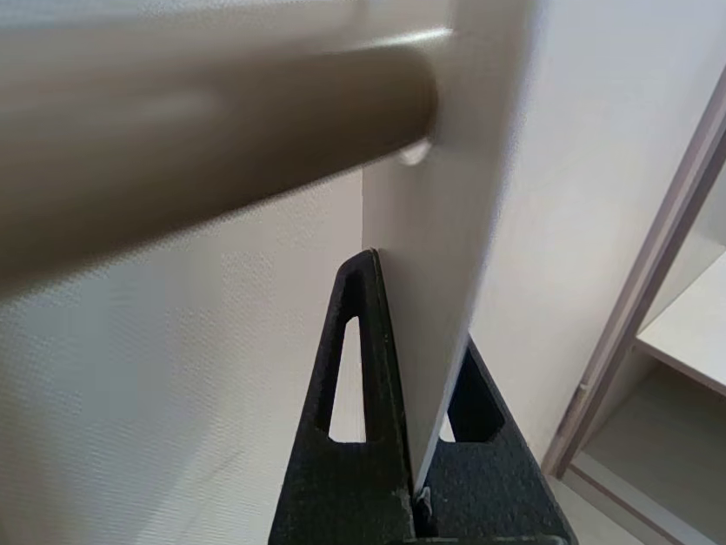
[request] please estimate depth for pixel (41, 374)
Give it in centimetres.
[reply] 14.7 cm
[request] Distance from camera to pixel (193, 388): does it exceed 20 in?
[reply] no
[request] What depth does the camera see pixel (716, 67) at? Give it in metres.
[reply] 0.636 m
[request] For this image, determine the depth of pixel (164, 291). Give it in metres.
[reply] 0.172 m
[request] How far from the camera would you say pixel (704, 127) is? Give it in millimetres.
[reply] 695 mm
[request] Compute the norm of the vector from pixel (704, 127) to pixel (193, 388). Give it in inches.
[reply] 28.0 in
